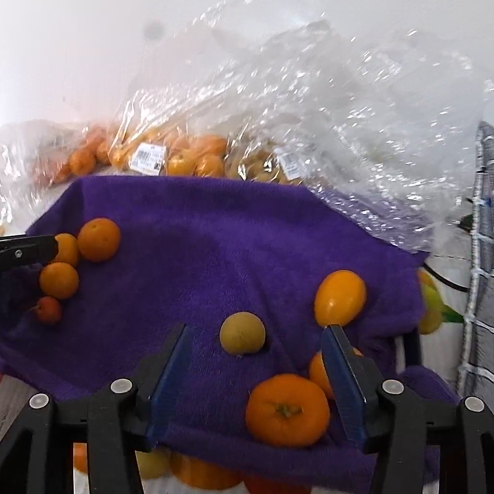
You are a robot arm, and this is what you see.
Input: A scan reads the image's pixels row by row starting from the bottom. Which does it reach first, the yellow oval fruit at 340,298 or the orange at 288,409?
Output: the orange
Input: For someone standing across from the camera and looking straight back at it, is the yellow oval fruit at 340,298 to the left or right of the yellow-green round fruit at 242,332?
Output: left
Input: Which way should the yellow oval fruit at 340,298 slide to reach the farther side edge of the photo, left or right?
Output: left
